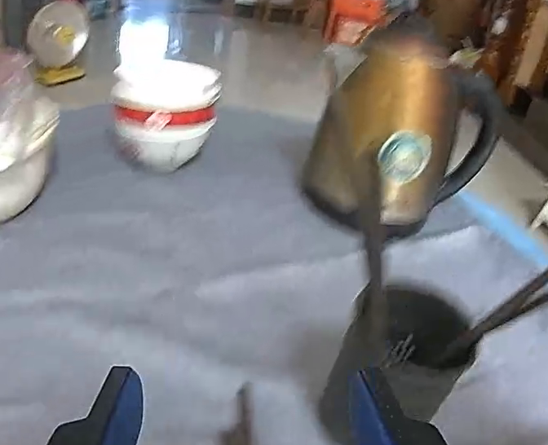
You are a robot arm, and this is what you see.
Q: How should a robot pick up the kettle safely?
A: Grip it by its dark side handle and keep it upright, in case there is hot liquid inside.
Q: How far away does point [270, 393] sit from the point where this was shot? (in cm) No need to be exact.
A: 34
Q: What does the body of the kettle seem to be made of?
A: It seems to be made of shiny metal.
Q: which one closer to camera, point [470, 28] or the brass kettle near [398, 129]?
A: brass kettle near [398, 129]
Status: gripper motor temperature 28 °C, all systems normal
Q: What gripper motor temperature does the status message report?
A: 28 °C
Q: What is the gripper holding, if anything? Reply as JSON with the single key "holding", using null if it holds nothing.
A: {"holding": null}
